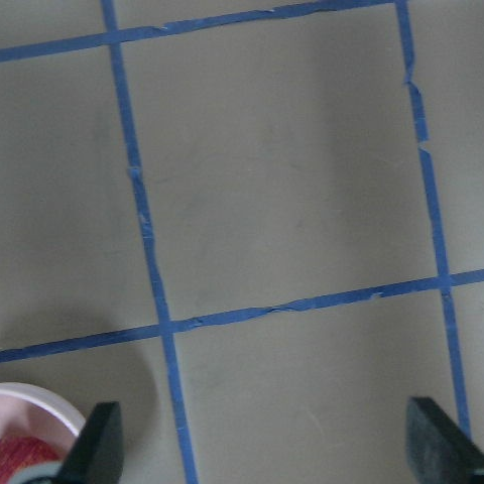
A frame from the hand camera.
camera to the apple at pixel <5, 456> distance pls
a. 12 centimetres
b. 7 centimetres
c. 34 centimetres
d. 20 centimetres
=> c
Which direction, left or right, aligns the end effector with the apple at pixel <5, 456>?
a. left
b. right
=> a
wrist view, how much up or down to line the jaws with the apple at pixel <5, 456>?
a. down: 11 centimetres
b. up: 11 centimetres
=> a
